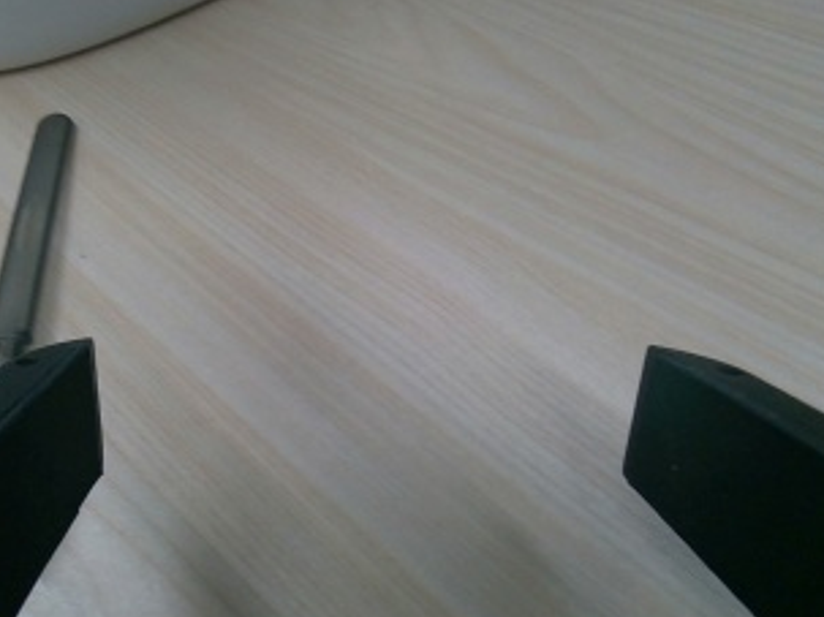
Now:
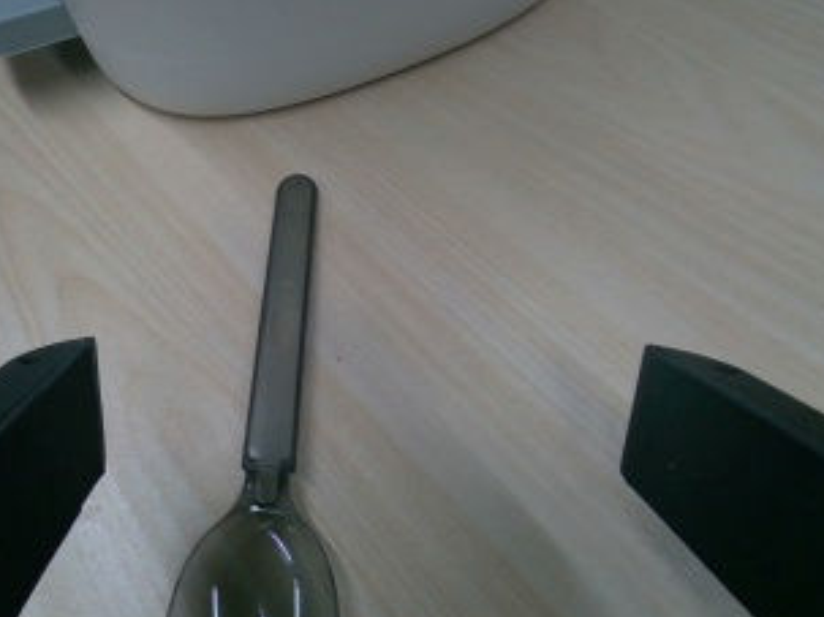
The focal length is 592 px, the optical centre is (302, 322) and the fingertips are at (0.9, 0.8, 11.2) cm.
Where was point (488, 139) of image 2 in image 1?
[228, 74]
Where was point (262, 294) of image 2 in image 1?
[15, 210]
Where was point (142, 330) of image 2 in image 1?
out of view
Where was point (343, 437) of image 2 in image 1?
[85, 319]
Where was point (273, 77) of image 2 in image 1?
[29, 31]
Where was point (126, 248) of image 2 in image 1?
out of view
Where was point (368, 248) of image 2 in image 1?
[117, 169]
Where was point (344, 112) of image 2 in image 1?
[106, 63]
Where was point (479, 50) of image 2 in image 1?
[228, 3]
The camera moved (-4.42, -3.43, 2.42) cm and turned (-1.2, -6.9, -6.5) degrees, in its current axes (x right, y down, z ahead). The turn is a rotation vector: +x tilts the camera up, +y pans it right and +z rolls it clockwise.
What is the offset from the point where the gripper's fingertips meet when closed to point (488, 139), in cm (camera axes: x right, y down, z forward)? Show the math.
Same point in image 1: (228, 74)
Lens distortion: small
Without the rotation = (228, 74) rotated by (1.2, 6.9, 6.5) degrees = (328, 58)
Shift in x = 328 − 488 = -160 px
Pixels from centre = 328 − 302 = 26 px
Depth = (focal length × move right − pixels from centre × move ahead) ÷ shift = (592 × (-4.42) − 26 × 2.42) ÷ (-160) = (-2616.64 − 62.92) ÷ (-160) = -2679.56 ÷ (-160) = 16.7 cm
Right of the camera = (x − centre x) × depth ÷ focal length = (488 − 302) × 16.7 ÷ 592 = 5.2 cm
Down from the camera = (y − centre y) × depth ÷ focal length = (139 − 322) × 16.7 ÷ 592 = -5.2 cm
From the fingertips = (right, down, depth) − fingertips = (5.2, -5.2, 16.7) − (0.9, 0.8, 11.2) = (4.3, -6.0, 5.5) cm
Is that point where the fingertips would close? no
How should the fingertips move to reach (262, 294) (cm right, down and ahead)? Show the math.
Same point in image 1: (15, 210)
Lens distortion: small
Without the rotation = (15, 210) rotated by (1.2, 6.9, 6.5) degrees = (112, 176)
Shift in x = 112 − 262 = -150 px
Pixels from centre = 112 − 302 = -190 px
Depth = (focal length × move right − pixels from centre × move ahead) ÷ shift = (592 × (-4.42) − (-190) × 2.42) ÷ (-150) = (-2616.64 − (-459.8)) ÷ (-150) = -2156.84 ÷ (-150) = 14.4 cm
Right of the camera = (x − centre x) × depth ÷ focal length = (262 − 302) × 14.4 ÷ 592 = -1.0 cm
Down from the camera = (y − centre y) × depth ÷ focal length = (294 − 322) × 14.4 ÷ 592 = -0.7 cm
From the fingertips = (right, down, depth) − fingertips = (-1.0, -0.7, 14.4) − (0.9, 0.8, 11.2) = (-1.9, -1.5, 3.2) cm
Is that point where the fingertips would close? no
